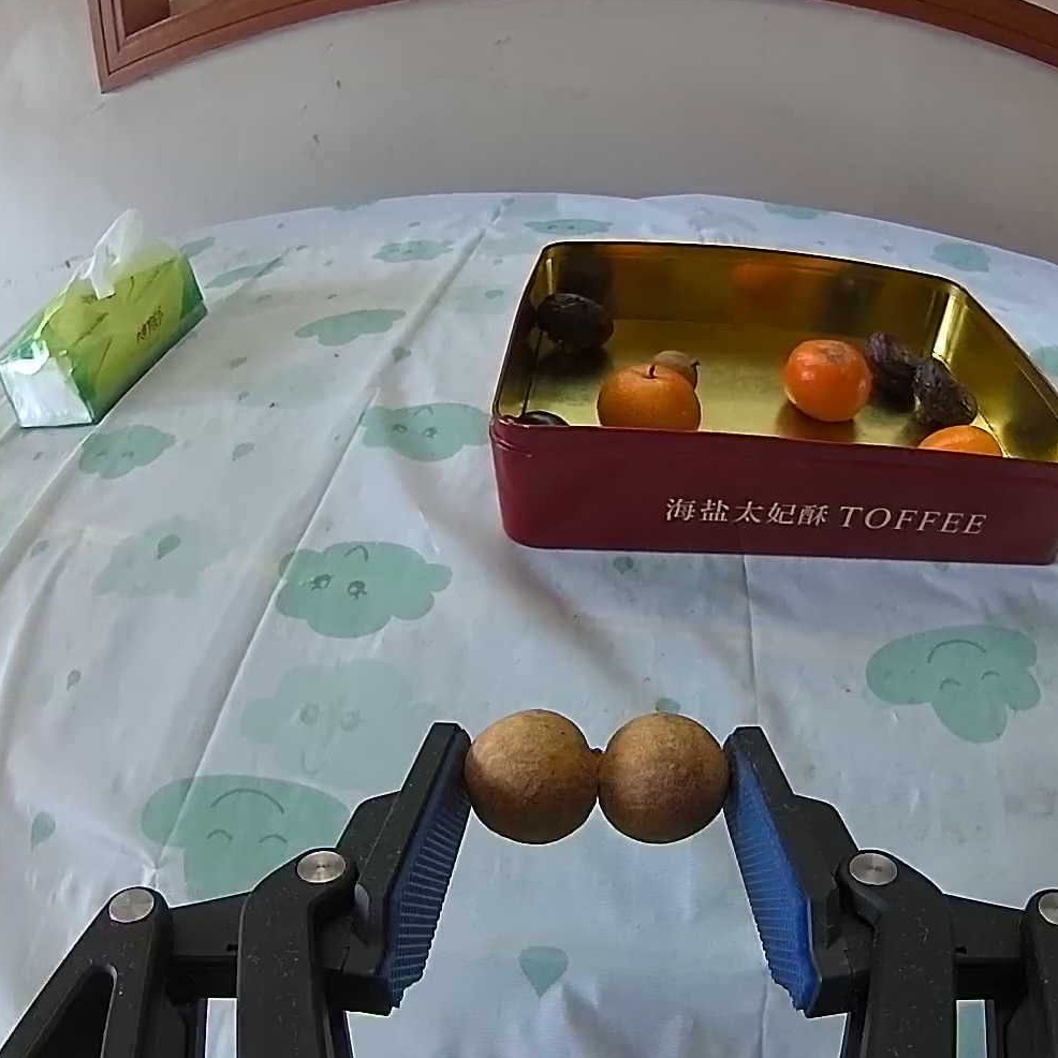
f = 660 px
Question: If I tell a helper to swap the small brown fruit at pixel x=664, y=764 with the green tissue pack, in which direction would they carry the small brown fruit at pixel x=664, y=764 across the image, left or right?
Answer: left

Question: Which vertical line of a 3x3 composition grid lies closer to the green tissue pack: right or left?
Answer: left

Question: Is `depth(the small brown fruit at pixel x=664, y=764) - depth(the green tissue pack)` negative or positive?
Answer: negative

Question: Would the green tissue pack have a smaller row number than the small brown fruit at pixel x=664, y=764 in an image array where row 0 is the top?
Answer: yes

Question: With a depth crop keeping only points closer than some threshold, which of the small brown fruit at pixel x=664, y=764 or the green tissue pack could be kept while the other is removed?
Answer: the small brown fruit

